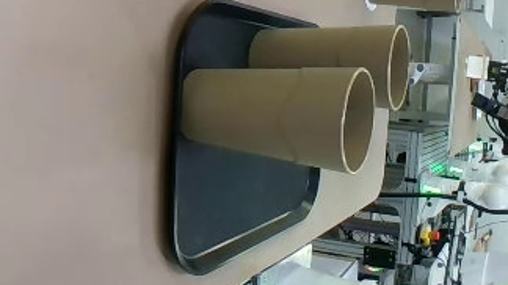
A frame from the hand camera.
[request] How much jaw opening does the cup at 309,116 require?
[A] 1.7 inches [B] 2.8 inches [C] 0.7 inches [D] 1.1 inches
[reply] [B]
